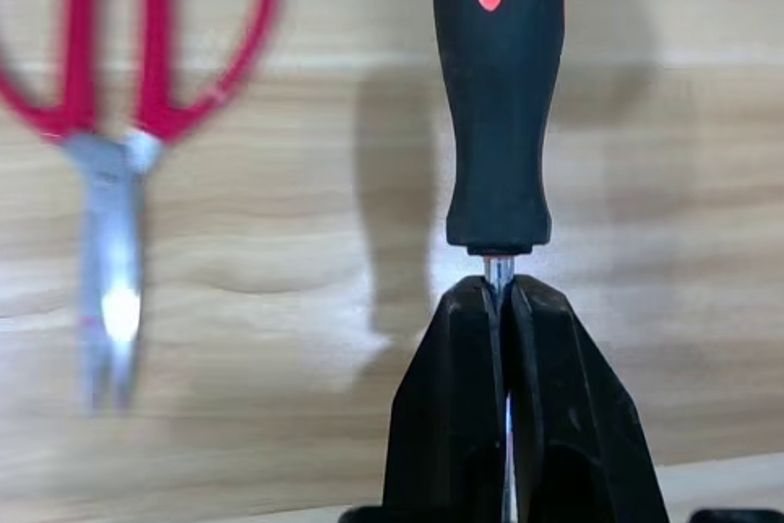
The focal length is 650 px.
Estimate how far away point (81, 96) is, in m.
0.19
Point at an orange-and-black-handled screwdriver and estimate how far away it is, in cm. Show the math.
Location: (497, 54)
Edges: (442, 64), (559, 64)
Apparent span = 559 - 442 = 117 px
Physical span ~ 2.1 cm
Depth = focal length * physical span / apparent span = 650 * 2.1 / 117 = 11.7 cm
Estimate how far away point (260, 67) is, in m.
0.20
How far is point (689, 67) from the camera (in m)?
0.22
